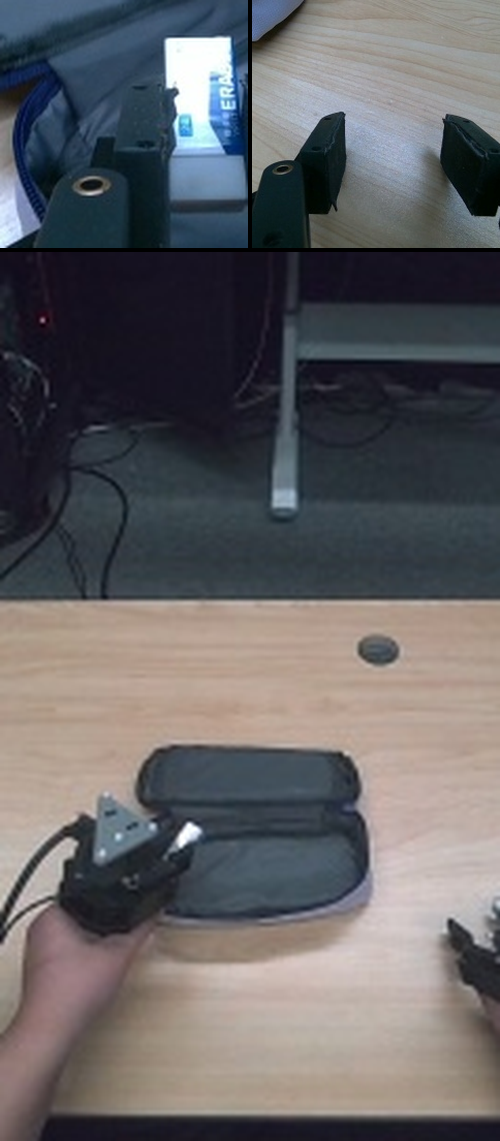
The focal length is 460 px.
[request] Is pixel <62, 230> located more distant from the camera compared to the white eraser at <200, 112>?
A) No
B) Yes
[reply] A
[request] Please report the distance between the lens and pixel <28, 230>.
A) 158.0 cm
B) 73.9 cm
C) 16.1 cm
D) 34.5 cm
[reply] C
[request] Estimate how far from the lens pixel <194, 129> is.
A) 10.6 cm
B) 6.7 cm
[reply] A
[request] How far from the camera would you say pixel <228, 72> is?
A) 23.5 cm
B) 5.3 cm
C) 49.5 cm
D) 11.1 cm
[reply] D
